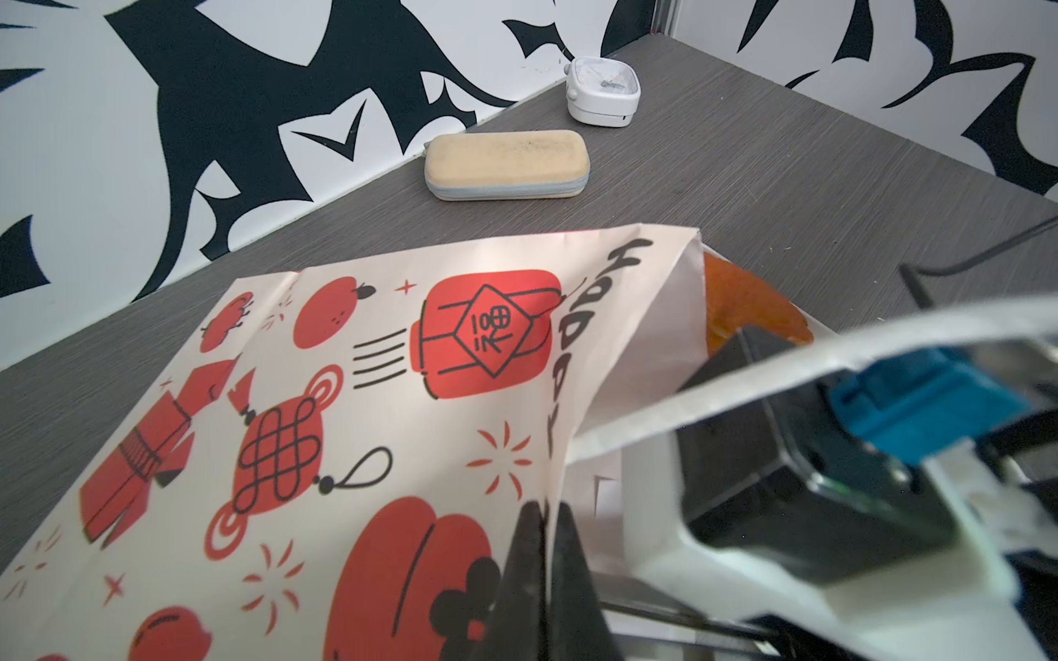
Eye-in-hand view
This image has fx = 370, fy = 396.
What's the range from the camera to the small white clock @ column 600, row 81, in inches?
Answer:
I'd estimate 19in.
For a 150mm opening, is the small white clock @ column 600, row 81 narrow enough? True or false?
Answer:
True.
